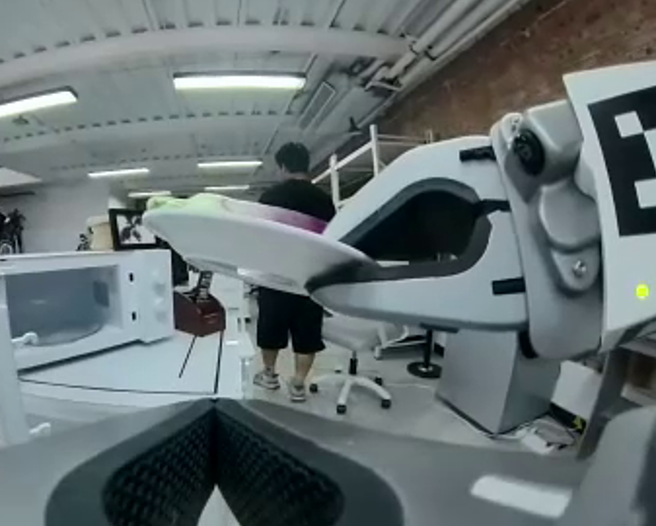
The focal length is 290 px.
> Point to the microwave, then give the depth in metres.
(74, 304), 0.62 m
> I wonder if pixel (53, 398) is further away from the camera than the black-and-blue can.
I can't answer that: there isn't a black-and-blue can in the photo.
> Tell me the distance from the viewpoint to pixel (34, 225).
2.95 m
